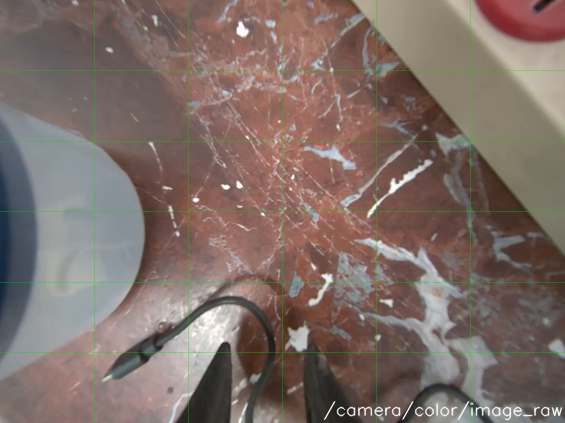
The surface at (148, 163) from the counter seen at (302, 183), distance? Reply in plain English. The actual distance between the surface at (148, 163) and the counter seen at (302, 183) is close to 2.8 in.
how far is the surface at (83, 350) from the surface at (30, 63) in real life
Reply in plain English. As the crow flies, the surface at (30, 63) to the surface at (83, 350) is 5.3 in.
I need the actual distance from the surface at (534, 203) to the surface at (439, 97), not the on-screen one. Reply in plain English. The distance of the surface at (534, 203) from the surface at (439, 97) is about 1.9 in.
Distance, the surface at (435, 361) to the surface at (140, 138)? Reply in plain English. Straight-line distance, the surface at (435, 361) to the surface at (140, 138): 6.0 in.
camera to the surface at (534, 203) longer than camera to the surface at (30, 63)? no
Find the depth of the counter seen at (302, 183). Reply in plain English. Measured from the camera, the counter seen at (302, 183) is 4.1 in away.
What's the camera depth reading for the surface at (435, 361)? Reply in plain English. Judging by eye, the surface at (435, 361) is 3.9 in from the camera.
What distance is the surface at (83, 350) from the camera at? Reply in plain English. From where the picture was taken, the surface at (83, 350) is about 4.2 in away.
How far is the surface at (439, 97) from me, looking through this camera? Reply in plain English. The z-distance from the camera to the surface at (439, 97) is 3.9 in.
